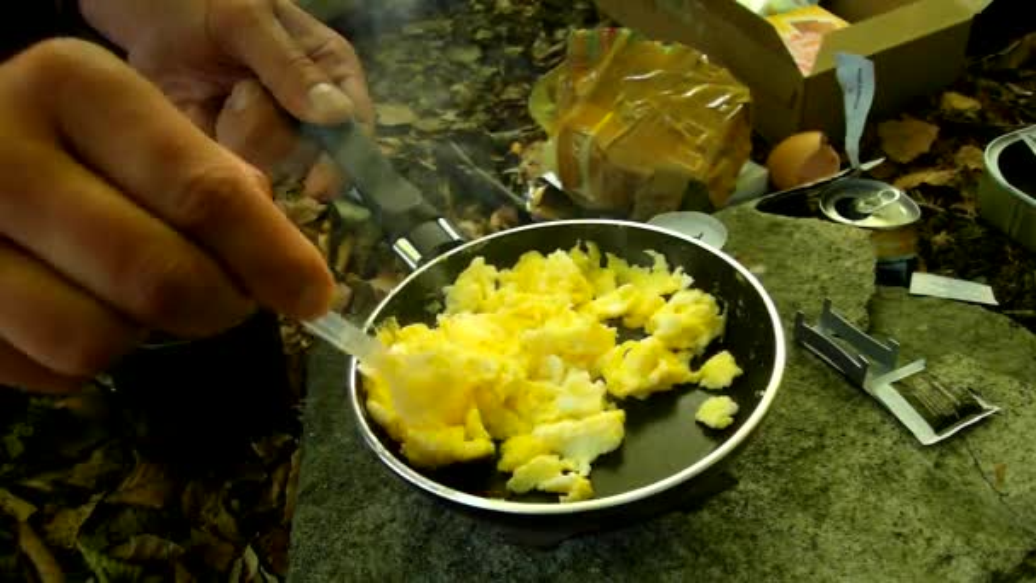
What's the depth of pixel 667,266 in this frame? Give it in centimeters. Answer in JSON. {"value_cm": 71.9}
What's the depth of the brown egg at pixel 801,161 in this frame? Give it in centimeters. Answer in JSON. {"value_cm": 86.9}
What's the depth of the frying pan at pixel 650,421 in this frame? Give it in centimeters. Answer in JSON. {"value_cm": 65.1}
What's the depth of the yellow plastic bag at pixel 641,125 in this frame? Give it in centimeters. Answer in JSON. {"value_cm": 85.2}
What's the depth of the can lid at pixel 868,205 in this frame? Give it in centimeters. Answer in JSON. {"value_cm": 82.9}
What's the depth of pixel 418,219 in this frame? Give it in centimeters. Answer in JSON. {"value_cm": 75.1}
